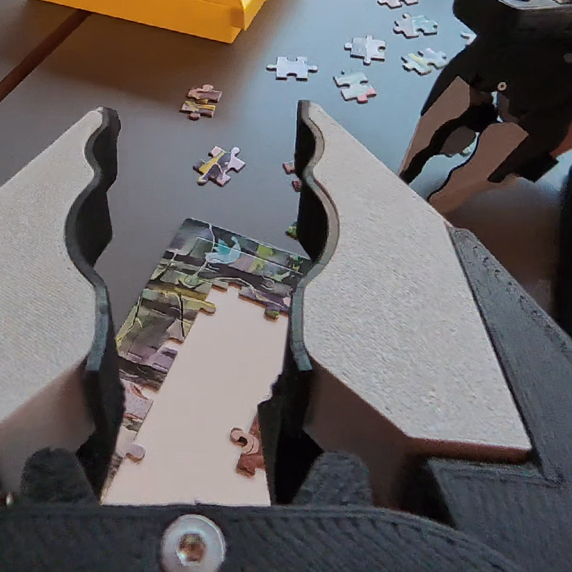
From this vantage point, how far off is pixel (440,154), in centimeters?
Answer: Somewhere near 44.8cm.
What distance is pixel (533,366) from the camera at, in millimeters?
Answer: Looks like 79mm.
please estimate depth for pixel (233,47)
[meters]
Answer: About 0.544m.
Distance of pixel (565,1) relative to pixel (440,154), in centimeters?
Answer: The distance is about 14.9cm.
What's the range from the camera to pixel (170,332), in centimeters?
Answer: 39.0cm from the camera.
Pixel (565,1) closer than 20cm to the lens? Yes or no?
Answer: no
